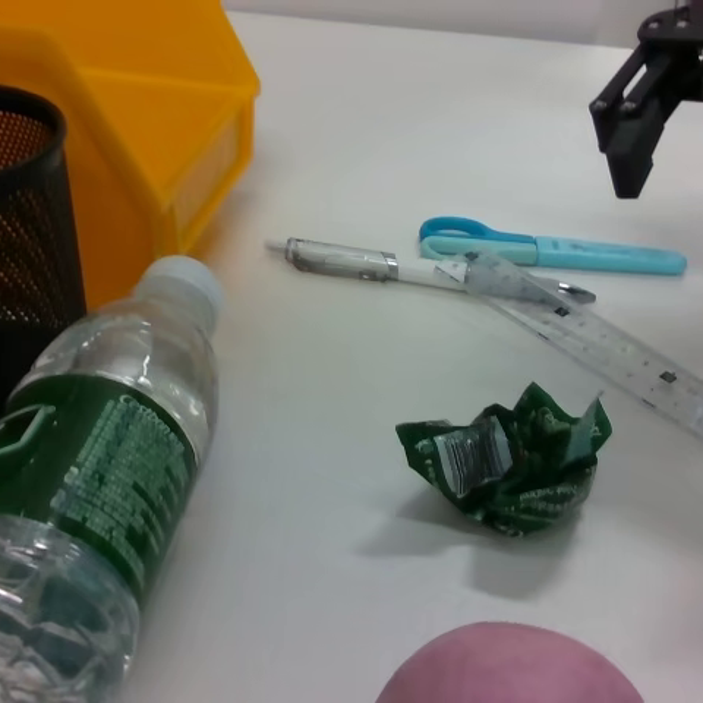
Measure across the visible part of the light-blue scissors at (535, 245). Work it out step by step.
Real span ≈ 12.3 cm
Endpoints: (419, 235), (686, 258)
Apparent span = √((686 − 419)² + (258 − 235)²) = 268 px
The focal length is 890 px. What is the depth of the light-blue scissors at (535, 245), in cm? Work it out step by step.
Distance = focal length × real span / apparent span = 890 × 12.3 / 268 = 40.8 cm
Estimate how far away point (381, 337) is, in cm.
37.2
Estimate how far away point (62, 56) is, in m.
0.305
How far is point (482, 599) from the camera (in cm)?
26.3
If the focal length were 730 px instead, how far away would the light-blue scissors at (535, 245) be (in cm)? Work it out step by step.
Distance = focal length × real span / apparent span = 730 × 12.3 / 268 = 33.5 cm
